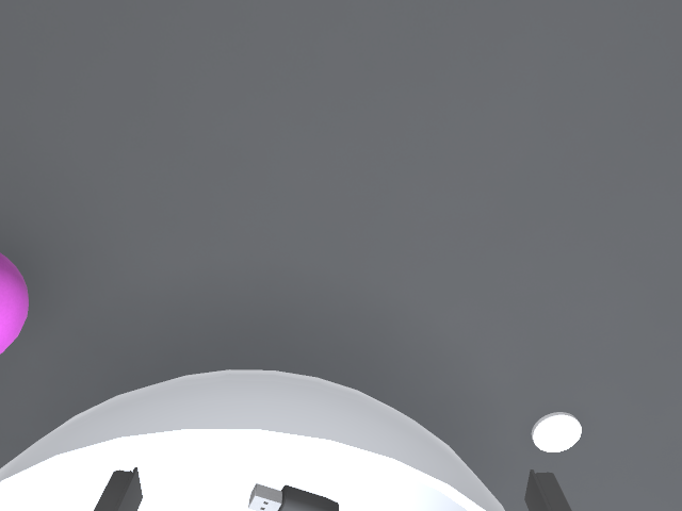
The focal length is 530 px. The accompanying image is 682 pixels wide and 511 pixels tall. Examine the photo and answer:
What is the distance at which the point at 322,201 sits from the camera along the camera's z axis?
180mm

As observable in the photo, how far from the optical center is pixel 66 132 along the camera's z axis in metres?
0.169

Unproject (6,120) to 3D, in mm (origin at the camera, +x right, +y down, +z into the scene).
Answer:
(-106, -43, 167)

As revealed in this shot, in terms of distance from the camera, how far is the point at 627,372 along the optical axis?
0.694 ft

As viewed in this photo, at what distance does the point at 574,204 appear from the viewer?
7.17 inches

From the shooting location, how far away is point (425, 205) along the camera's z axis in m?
0.181

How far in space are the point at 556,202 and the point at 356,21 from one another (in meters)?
0.090

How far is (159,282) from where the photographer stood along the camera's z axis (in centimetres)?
19.1

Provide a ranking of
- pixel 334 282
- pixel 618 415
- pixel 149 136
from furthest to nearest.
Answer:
pixel 618 415
pixel 334 282
pixel 149 136

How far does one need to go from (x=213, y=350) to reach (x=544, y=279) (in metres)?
0.127

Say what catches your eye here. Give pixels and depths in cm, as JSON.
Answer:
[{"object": "coin", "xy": [556, 432], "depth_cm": 22.1}, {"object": "plug", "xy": [288, 499], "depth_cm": 21.8}]

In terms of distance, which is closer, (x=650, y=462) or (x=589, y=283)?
(x=589, y=283)

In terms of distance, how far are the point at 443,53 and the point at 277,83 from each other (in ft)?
0.170

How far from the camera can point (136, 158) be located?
172 mm

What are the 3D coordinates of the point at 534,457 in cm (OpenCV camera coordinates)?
(8.4, 8.8, 22.9)

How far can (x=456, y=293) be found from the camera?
0.641 ft

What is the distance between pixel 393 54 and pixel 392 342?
0.104 meters

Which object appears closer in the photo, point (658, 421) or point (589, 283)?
point (589, 283)
